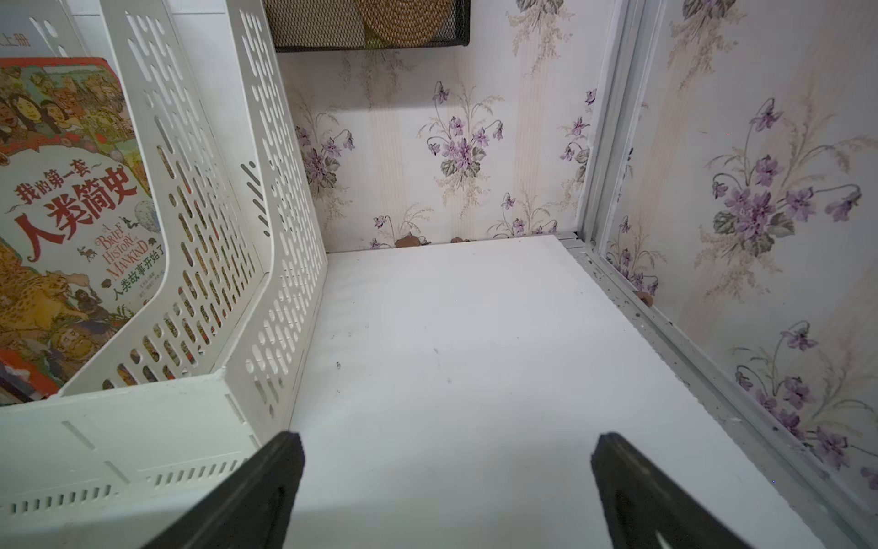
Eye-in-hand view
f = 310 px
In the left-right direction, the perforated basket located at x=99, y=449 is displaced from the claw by 20.3 cm to the left.
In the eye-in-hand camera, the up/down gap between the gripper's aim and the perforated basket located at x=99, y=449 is 7.9 cm down.
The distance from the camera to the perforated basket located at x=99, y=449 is 18.0 cm.
